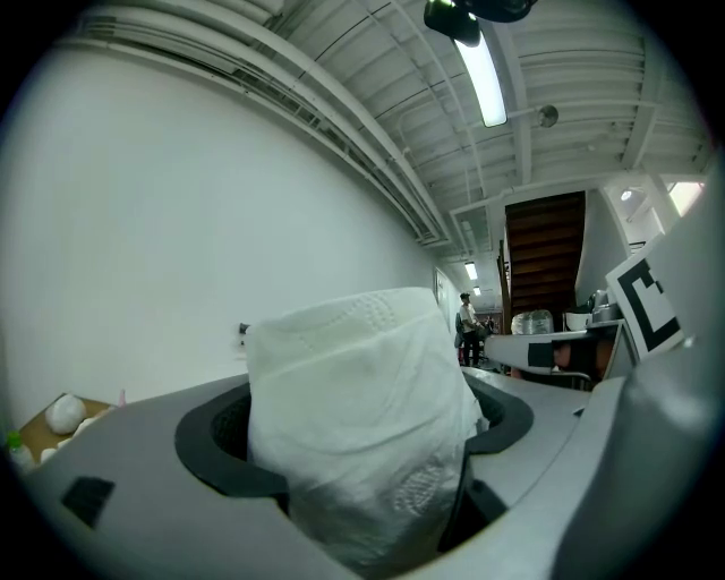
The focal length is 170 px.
### Estimate the camera's range to the spot at pixel column 418, row 263.
A) 3.9 meters B) 2.6 meters C) 1.2 meters D) 1.8 meters
B)

### closer one? the spot at pixel column 383, row 137 / the spot at pixel column 368, row 252
A) the spot at pixel column 383, row 137 B) the spot at pixel column 368, row 252
A)

### Which is further off, the spot at pixel column 357, row 212 or the spot at pixel column 494, row 275?
A) the spot at pixel column 494, row 275 B) the spot at pixel column 357, row 212
A)

### depth from camera for the spot at pixel column 343, row 151
A) 1.3 meters B) 0.9 meters C) 2.8 meters D) 1.9 meters
A)

### The spot at pixel column 357, row 212 from the spot at pixel column 494, row 275, distance?
A) 4.4 meters B) 9.7 meters
A)

